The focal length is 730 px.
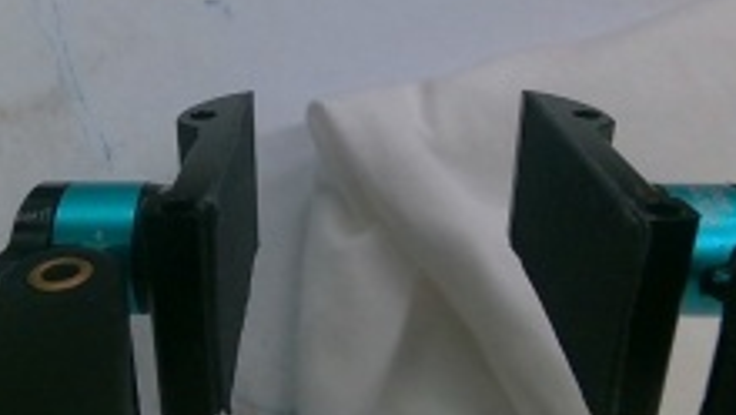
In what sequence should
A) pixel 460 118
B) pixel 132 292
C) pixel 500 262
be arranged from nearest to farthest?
pixel 132 292, pixel 500 262, pixel 460 118

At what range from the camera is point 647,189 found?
83mm

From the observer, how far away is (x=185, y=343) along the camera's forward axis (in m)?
0.08

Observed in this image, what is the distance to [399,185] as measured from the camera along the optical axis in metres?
0.13

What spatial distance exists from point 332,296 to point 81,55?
74mm

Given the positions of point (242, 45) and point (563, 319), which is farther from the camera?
point (242, 45)

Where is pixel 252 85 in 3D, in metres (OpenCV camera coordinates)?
(-0.024, -0.026, 0.151)

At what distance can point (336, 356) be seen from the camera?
5.06 inches

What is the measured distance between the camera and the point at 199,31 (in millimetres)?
155

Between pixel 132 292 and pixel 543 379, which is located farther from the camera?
pixel 543 379

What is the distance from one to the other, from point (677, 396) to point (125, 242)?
0.09 metres

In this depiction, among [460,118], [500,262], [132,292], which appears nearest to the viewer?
[132,292]

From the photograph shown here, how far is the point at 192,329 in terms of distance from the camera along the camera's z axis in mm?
81

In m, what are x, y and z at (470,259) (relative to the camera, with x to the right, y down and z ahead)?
(0.017, 0.008, 0.122)

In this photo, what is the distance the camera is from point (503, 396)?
0.13m

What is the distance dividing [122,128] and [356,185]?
0.05 m

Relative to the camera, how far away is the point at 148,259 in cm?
7.9

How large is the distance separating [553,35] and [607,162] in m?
0.09

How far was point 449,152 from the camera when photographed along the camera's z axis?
14.2cm

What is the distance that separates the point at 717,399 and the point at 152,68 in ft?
0.39

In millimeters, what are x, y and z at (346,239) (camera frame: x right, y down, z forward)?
(-4, 6, 135)

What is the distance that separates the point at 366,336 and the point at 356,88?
0.05 m

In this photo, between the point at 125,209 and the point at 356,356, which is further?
the point at 356,356
